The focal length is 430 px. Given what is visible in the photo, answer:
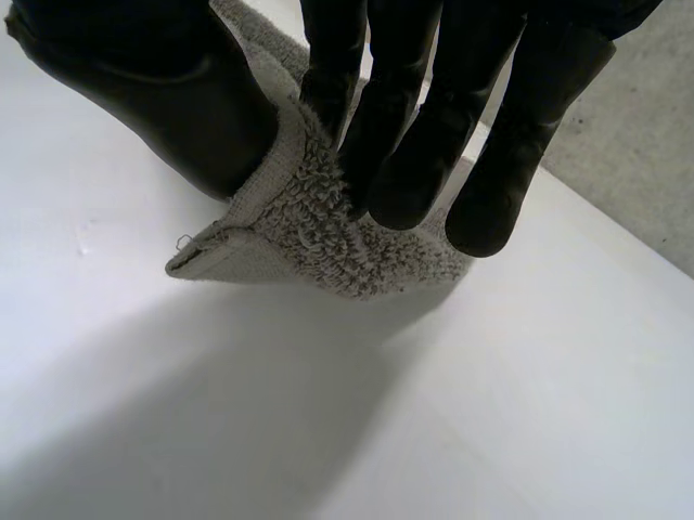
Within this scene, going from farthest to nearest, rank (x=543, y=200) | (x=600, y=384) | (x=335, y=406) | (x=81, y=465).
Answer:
(x=543, y=200), (x=600, y=384), (x=335, y=406), (x=81, y=465)

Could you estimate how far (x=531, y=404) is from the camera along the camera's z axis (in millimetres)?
302

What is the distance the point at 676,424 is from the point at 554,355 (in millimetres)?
111

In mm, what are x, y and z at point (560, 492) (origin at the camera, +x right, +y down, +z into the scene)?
(139, 151, 271)

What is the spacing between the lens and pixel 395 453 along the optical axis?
0.25 metres

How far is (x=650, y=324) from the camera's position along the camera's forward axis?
429 mm

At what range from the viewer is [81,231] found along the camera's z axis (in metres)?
0.28

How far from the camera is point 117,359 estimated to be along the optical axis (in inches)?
9.20

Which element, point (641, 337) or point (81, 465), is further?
point (641, 337)

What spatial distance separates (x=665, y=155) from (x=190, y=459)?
2.084ft

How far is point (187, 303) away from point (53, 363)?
77 mm

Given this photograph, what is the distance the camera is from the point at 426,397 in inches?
11.03

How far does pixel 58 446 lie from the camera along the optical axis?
0.647 feet

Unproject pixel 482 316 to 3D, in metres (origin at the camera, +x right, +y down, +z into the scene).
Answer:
(0.112, 0.049, 0.343)

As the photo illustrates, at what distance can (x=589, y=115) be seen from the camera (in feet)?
1.90

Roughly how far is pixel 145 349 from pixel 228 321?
50 millimetres

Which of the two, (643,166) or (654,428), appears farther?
(643,166)

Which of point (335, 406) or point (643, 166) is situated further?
point (643, 166)

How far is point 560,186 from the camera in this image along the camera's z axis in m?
0.59

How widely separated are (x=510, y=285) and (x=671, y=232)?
0.34 meters

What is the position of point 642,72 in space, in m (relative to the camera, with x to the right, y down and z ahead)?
(0.377, -0.233, 0.532)

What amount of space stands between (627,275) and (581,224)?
84mm

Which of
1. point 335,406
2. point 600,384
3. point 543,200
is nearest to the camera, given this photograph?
point 335,406
